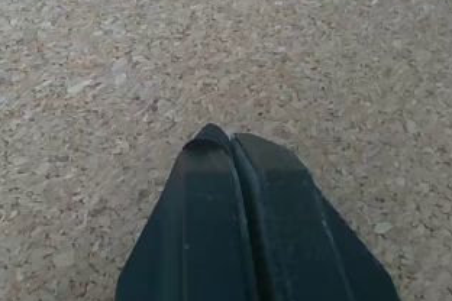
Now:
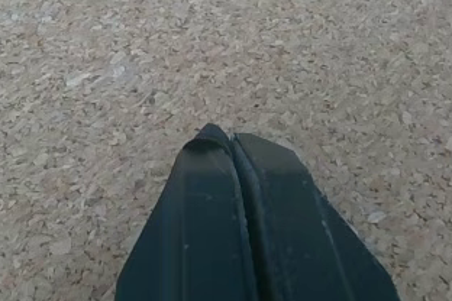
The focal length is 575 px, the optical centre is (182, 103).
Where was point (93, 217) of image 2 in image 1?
[97, 228]
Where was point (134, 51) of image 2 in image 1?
[135, 57]
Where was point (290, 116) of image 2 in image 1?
[294, 124]
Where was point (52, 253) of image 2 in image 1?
[56, 266]
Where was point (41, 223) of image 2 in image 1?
[44, 234]
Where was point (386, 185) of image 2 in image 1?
[391, 195]
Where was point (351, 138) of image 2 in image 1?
[356, 147]
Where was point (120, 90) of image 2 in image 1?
[122, 97]
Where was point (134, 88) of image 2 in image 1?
[136, 96]
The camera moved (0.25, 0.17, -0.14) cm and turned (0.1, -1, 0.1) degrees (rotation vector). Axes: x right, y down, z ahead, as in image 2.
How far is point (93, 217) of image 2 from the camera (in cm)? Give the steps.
Match in image 1: (97, 228)
Lens distortion: small
Corrected for the turn = (97, 228) rotated by (-0.1, 1, -0.1) degrees = (107, 229)
Shift in x = 107 - 93 = 14 px
Pixels from centre = 107 - 182 = -75 px
Depth = (focal length * move right - pixels from centre * move ahead) / shift = (575 * 0.25 - (-75) * (-0.14)) / 14 = (143.75 - 10.5) / 14 = 133.25 / 14 = 9.5 cm
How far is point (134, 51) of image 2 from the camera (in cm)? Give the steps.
Match in image 1: (135, 57)
Lens distortion: small
Corrected for the turn = (135, 57) rotated by (-0.1, 1, -0.1) degrees = (145, 58)
Shift in x = 145 - 134 = 11 px
Pixels from centre = 145 - 182 = -37 px
Depth = (focal length * move right - pixels from centre * move ahead) / shift = (575 * 0.25 - (-37) * (-0.14)) / 11 = (143.75 - 5.18) / 11 = 138.57 / 11 = 12.6 cm
